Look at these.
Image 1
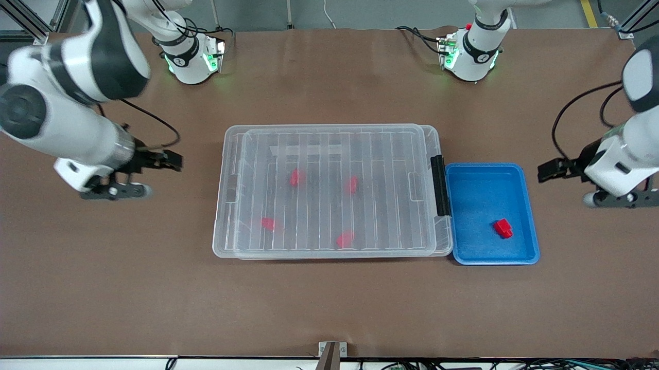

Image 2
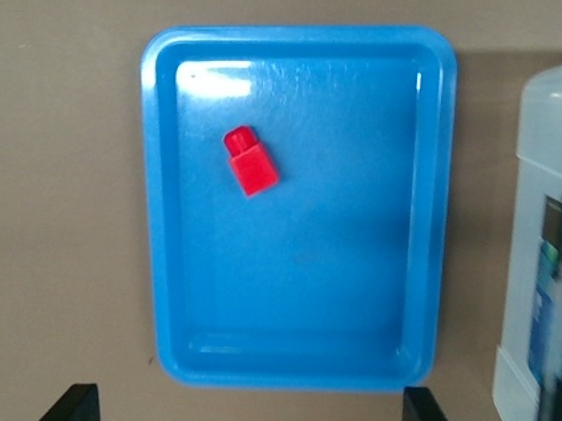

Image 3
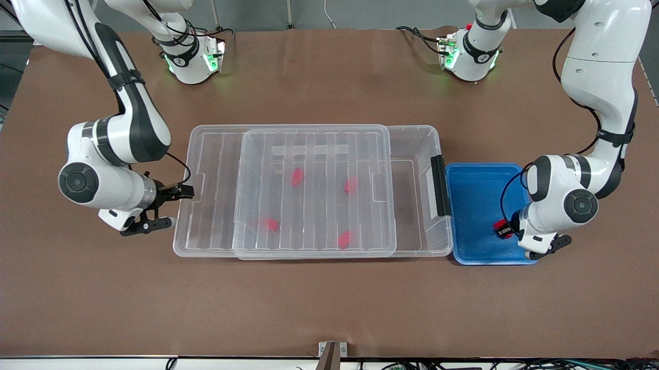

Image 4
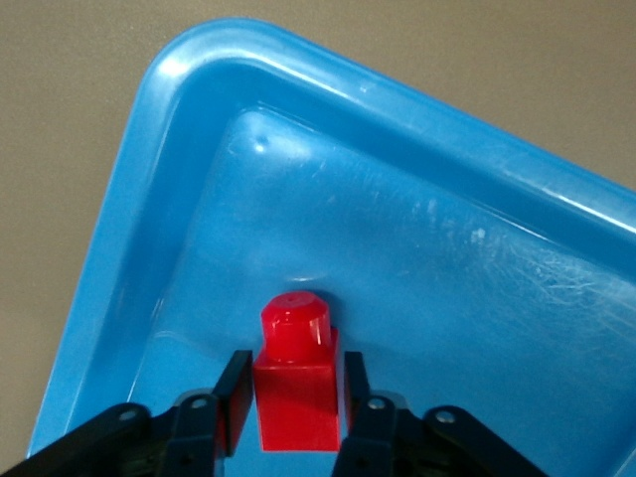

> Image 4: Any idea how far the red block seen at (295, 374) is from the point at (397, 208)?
74 millimeters
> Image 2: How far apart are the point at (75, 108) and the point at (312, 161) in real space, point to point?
222 millimeters
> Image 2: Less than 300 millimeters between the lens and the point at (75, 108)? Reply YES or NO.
NO
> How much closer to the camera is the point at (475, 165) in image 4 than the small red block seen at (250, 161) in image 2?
324 millimeters
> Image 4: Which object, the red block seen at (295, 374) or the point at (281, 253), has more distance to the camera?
the point at (281, 253)
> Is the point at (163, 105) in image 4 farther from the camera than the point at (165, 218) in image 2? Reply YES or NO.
NO
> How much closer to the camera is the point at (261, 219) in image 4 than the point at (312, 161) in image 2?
315 millimeters
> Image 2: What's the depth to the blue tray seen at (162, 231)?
470 millimeters
